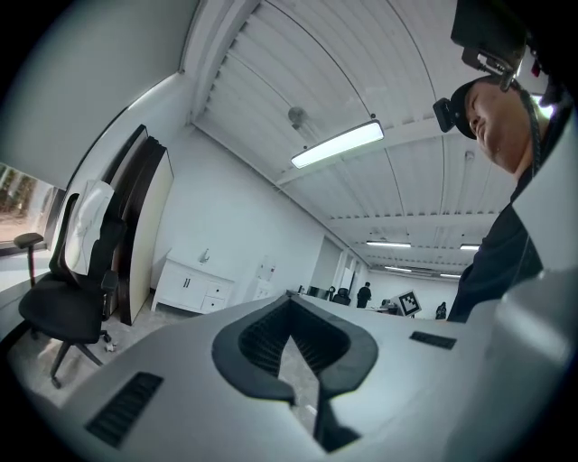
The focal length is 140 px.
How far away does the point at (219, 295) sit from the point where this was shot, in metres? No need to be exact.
about 1.76 metres
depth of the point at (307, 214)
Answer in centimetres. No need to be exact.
about 371 centimetres
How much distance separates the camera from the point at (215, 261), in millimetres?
about 2179 millimetres
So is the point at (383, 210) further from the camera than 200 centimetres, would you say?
yes
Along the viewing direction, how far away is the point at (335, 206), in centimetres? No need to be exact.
about 323 centimetres
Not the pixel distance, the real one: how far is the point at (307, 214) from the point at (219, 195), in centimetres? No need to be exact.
about 228 centimetres
